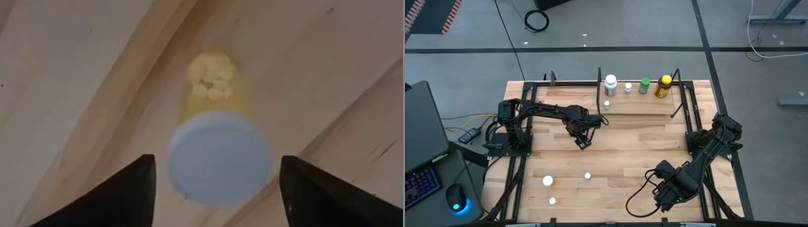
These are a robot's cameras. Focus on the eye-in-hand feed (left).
Do you know how wide the white cap at x=220, y=156 is? [cm]
2.4 centimetres
depth of the white cap at x=220, y=156
[cm]
8.0 centimetres
